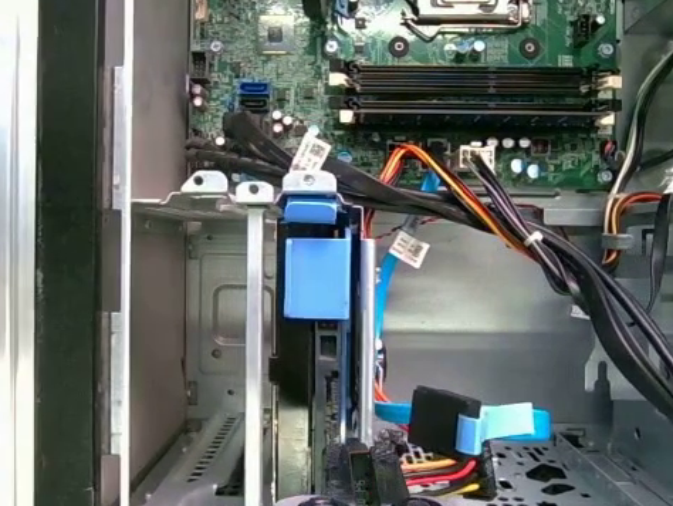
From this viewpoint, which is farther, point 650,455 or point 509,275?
point 509,275

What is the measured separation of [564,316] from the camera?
1.123ft

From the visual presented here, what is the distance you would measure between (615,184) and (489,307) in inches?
3.91

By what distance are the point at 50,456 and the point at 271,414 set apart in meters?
0.069

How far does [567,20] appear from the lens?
322 millimetres

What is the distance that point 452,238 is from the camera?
0.341 m

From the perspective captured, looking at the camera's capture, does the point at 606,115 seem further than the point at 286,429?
Yes

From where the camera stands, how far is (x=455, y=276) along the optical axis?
0.342 metres

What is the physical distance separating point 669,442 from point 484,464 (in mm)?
142

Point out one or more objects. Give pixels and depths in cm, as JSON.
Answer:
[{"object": "disk", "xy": [315, 273], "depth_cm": 18.3}]

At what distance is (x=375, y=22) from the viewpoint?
1.056 ft

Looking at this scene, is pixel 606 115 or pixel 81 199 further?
pixel 606 115

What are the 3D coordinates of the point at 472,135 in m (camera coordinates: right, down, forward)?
(0.076, -0.066, 0.316)

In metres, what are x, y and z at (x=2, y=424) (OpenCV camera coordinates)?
(-0.209, 0.107, 0.344)

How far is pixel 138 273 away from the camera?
249 mm

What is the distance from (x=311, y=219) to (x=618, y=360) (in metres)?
0.137

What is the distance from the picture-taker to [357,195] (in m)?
0.262

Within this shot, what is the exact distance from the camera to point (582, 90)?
31.3 centimetres
